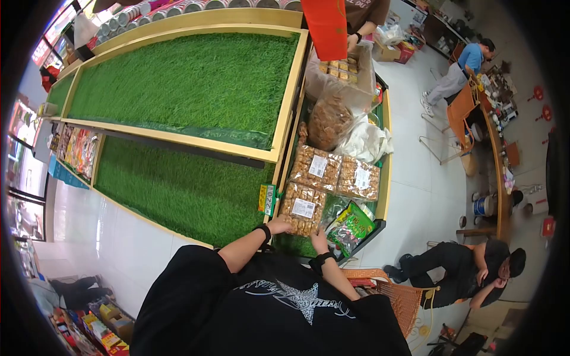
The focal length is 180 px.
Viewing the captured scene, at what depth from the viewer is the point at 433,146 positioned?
1.61 meters

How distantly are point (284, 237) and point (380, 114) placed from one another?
0.89m

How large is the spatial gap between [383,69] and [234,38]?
8.012 ft

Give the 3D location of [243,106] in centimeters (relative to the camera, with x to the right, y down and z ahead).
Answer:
(-8.6, -14.7, 36.7)

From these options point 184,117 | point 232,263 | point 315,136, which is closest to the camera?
point 232,263

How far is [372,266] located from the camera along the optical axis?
4.276 ft

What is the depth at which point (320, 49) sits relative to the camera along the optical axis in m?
0.34

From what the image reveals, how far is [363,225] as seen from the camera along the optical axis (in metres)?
0.73

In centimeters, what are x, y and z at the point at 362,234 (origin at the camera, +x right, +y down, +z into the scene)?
(34.5, 26.5, 71.4)

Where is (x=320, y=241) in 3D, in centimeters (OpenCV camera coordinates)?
(12.6, 22.8, 57.7)

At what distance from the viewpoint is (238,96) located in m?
0.37

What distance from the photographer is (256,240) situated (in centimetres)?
43.2

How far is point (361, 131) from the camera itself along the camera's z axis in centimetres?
77.3

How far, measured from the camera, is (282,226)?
543 mm

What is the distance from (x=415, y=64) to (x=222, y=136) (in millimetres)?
2975

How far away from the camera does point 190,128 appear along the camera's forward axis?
371mm

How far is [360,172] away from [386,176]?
0.601 feet

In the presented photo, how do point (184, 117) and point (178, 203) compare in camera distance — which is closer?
point (184, 117)

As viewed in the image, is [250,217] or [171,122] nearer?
[171,122]

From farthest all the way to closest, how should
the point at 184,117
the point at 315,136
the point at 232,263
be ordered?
the point at 315,136 → the point at 184,117 → the point at 232,263

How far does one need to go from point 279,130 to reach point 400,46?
103.07 inches

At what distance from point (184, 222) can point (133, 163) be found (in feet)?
1.51

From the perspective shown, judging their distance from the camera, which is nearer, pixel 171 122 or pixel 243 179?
pixel 171 122
